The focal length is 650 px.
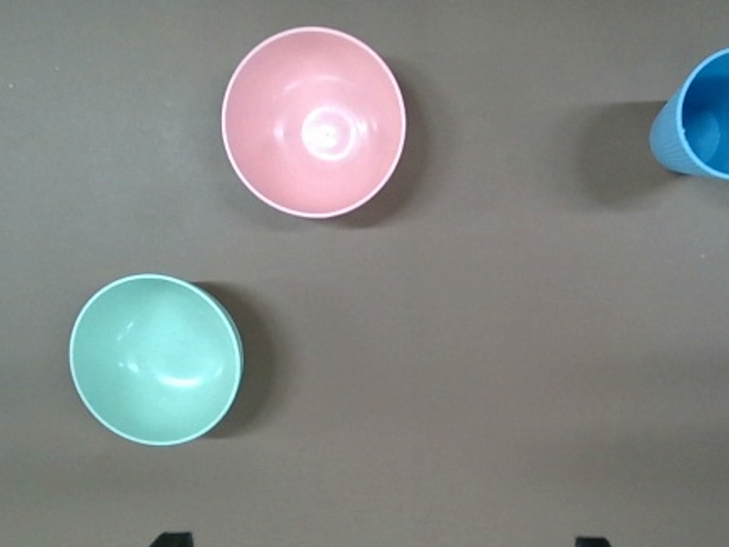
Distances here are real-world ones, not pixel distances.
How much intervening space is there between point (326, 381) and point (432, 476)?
123 millimetres

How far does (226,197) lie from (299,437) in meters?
0.212

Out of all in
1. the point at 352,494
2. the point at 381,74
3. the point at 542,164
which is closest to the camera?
the point at 381,74

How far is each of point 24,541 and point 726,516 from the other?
625 mm

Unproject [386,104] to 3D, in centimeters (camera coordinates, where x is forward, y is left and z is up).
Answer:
(49.3, -1.7, 12.6)

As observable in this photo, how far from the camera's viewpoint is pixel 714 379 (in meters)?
0.502

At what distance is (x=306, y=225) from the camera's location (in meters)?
0.545

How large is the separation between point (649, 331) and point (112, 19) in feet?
1.657

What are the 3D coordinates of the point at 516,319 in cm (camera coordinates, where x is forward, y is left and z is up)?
(52.3, -12.6, -3.8)

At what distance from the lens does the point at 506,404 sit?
1.736 feet

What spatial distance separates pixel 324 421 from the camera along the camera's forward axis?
554mm

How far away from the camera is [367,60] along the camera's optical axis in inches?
18.99

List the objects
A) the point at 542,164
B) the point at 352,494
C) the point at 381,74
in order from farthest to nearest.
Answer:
the point at 352,494, the point at 542,164, the point at 381,74

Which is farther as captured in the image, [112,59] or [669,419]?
[112,59]

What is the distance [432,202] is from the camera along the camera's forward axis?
1.731 ft

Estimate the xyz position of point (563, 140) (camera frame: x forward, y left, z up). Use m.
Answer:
(0.509, -0.159, 0.106)

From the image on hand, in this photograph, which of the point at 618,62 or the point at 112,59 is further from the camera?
the point at 112,59

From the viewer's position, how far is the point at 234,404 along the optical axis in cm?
56.5

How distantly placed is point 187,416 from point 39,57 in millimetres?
318

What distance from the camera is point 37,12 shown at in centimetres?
56.4

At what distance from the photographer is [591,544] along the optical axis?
0.440 ft

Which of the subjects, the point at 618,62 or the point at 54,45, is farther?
the point at 54,45

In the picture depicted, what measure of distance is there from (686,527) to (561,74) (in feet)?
1.292
